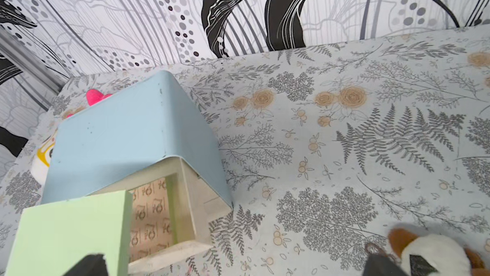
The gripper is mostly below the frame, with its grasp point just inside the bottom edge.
### I need to line up with the drawer @ (x=126, y=130). How far sideways? In centimeters, please. Roughly is fine.
left by 13

